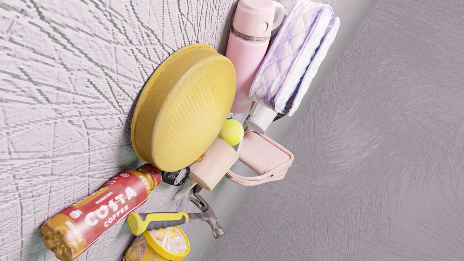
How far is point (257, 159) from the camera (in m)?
0.99
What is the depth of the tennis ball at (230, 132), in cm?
80.1
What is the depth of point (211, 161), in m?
0.76
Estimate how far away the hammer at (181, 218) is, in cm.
76.2
